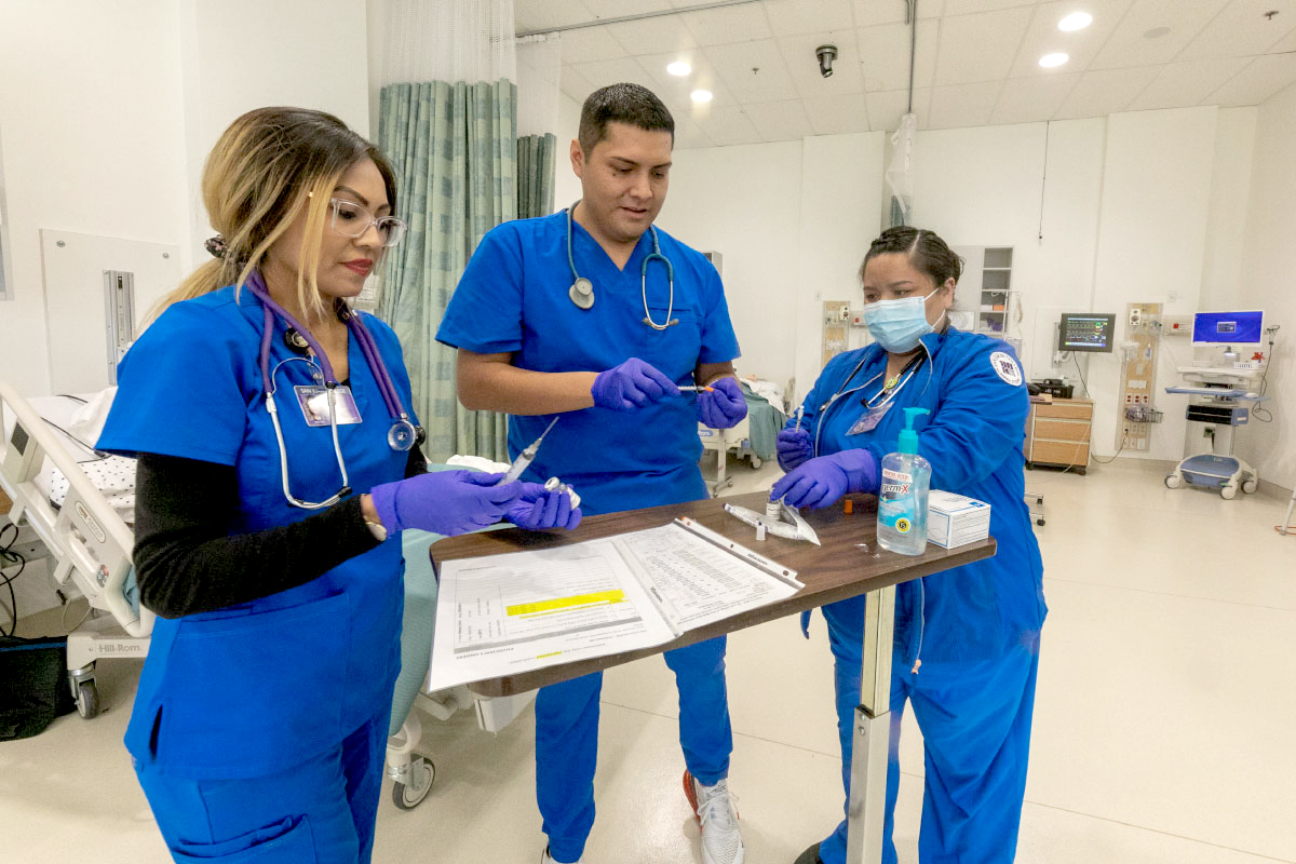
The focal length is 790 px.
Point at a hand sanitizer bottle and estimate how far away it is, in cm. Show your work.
Position in the image: (903, 494)
Endpoints: (901, 553), (909, 408)
Size in pixels = √((909 − 901)² + (553 − 408)²) = 145 px
Actual size ≈ 18.0 cm
Distance from the camera = focal length × actual size / size in pixels = 790 × 18.0 / 145 = 98.1 cm
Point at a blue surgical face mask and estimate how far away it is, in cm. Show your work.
Position in the image: (900, 323)
Endpoints: (868, 329), (944, 312)
Size in pixels = √((944 − 868)² + (329 − 312)²) = 78 px
Actual size ≈ 12.3 cm
Distance from the camera = focal length × actual size / size in pixels = 790 × 12.3 / 78 = 124.6 cm
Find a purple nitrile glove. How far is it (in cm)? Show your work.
Position in the image: (443, 501)
Endpoints: (374, 505), (521, 493)
Size in pixels = √((521 − 374)² + (505 − 493)²) = 147 px
Actual size ≈ 16.9 cm
Distance from the camera = focal length × actual size / size in pixels = 790 × 16.9 / 147 = 90.8 cm
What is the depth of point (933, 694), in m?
1.187
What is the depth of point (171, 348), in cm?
80.6
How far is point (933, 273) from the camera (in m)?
1.292
